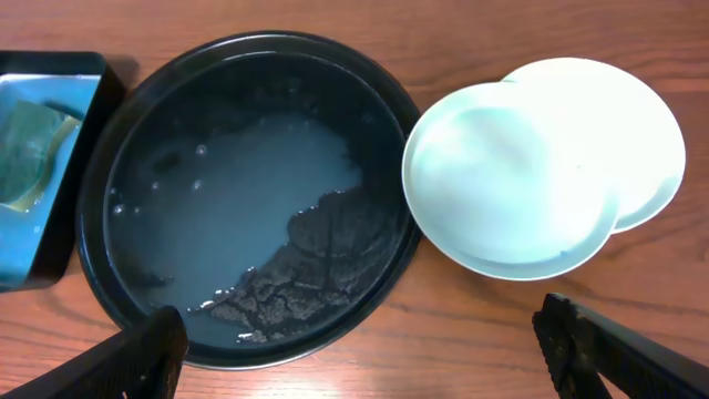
Looking at this photo, what's the depth of the point at [481, 121], in inches? No need to be exact.
14 in
camera to the point at [119, 142] distance pls
Answer in inches. No need to be exact.
16 in
what is distance of the point at [114, 103] to the camera
Answer in inches. No need to be exact.
16 in
What's the depth of the point at [75, 294] in this frame, in inches? No need to be exact.
14 in
Could you estimate how far the point at [511, 54] is from the camera, in inches? No need to be exact.
16 in
Camera distance of the point at [475, 239], in inches? No need to be exact.
13 in
Estimate depth: the point at [452, 143]. Answer in inches. No need to be exact.
14 in
Find the real distance, not the image one, between the point at [511, 54] and the point at [475, 239]. Answer in inches. No need to be exact.
9 in
